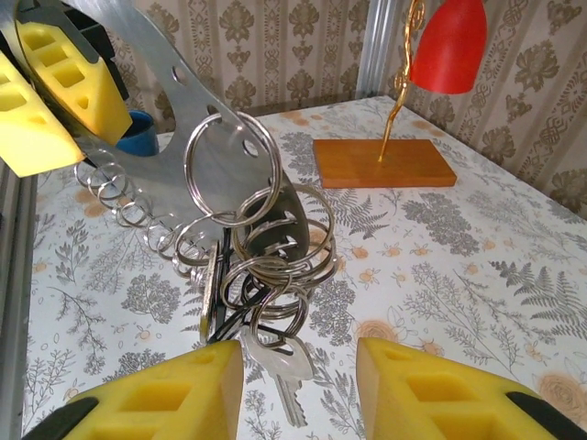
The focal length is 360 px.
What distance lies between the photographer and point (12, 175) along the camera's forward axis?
53.0 cm

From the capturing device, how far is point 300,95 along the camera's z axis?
32.53 inches

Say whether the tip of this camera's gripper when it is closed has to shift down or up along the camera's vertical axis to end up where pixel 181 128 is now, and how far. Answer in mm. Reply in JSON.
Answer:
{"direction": "up", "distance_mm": 56}

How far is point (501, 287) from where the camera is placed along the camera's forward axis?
416mm

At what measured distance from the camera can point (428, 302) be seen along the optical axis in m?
0.39

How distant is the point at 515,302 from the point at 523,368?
3.25 inches

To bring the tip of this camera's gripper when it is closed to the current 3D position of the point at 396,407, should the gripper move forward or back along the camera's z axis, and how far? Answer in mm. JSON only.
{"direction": "back", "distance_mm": 32}

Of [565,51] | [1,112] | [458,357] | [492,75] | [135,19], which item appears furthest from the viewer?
[492,75]

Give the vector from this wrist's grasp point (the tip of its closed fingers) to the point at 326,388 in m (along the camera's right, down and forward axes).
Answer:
(0.026, 0.115, 0.226)

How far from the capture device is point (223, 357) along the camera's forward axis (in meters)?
0.08

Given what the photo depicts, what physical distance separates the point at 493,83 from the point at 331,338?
0.53 meters

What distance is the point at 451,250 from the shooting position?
0.46 m

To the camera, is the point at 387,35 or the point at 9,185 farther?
the point at 387,35

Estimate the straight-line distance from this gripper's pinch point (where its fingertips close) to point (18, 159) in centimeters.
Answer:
14.4

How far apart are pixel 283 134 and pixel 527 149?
0.42m

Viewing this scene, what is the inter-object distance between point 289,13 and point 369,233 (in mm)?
495

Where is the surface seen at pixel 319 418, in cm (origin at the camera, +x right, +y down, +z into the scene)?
(2.0, 16.8, 30.0)

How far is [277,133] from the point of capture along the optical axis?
66.9 cm

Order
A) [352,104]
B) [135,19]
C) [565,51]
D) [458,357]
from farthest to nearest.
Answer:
[352,104], [565,51], [458,357], [135,19]

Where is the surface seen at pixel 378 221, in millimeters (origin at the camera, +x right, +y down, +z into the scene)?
(113, 2, 494)

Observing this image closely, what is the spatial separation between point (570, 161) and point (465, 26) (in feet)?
0.93

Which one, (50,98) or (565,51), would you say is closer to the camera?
(50,98)

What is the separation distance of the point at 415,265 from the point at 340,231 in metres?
0.10

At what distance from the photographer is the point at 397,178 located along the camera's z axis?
54.8 centimetres

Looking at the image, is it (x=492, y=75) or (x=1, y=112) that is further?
(x=492, y=75)

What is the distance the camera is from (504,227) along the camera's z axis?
0.50 meters

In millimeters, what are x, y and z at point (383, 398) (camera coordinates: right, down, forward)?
(17, 35, 69)
